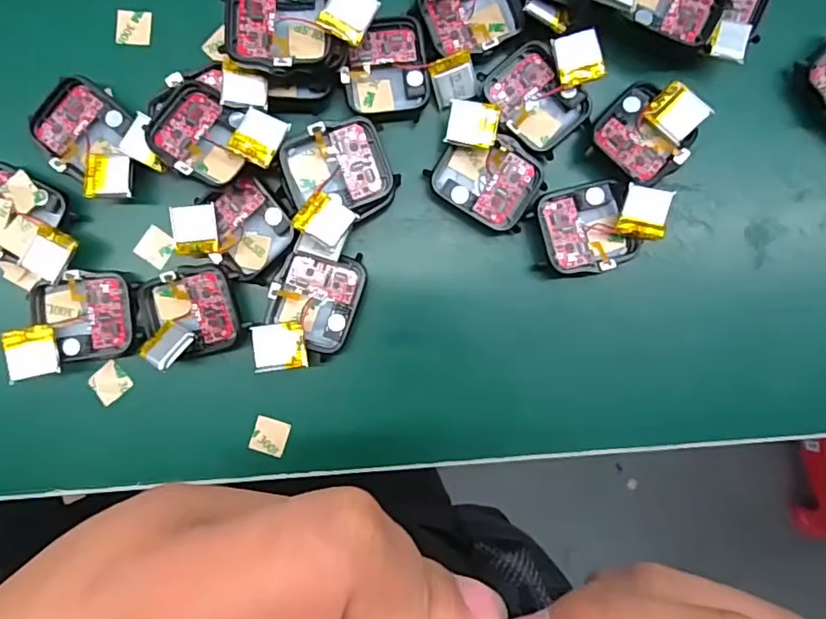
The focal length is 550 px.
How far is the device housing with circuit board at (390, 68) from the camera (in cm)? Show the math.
Edges: (385, 17), (385, 121)
True size ~ 4.5 cm
Apparent size = 121 - 17 = 104 px
Distance from the camera = focal length * true size / apparent size = 550 * 4.5 / 104 = 23.8 cm
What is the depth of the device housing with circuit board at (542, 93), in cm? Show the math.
Edges: (504, 59), (566, 138)
True size ~ 4.5 cm
Apparent size = sqrt((566 - 504)**2 + (138 - 59)**2) = 100 px
Distance from the camera = focal length * true size / apparent size = 550 * 4.5 / 100 = 24.8 cm
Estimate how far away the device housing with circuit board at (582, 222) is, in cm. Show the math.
Edges: (548, 263), (640, 241)
True size ~ 4.2 cm
Apparent size = sqrt((640 - 548)**2 + (263 - 241)**2) = 95 px
Distance from the camera = focal length * true size / apparent size = 550 * 4.2 / 95 = 24.3 cm
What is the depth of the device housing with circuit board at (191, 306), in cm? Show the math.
Edges: (136, 316), (239, 315)
True size ~ 4.5 cm
Apparent size = sqrt((239 - 136)**2 + (316 - 315)**2) = 103 px
Distance from the camera = focal length * true size / apparent size = 550 * 4.5 / 103 = 24.0 cm
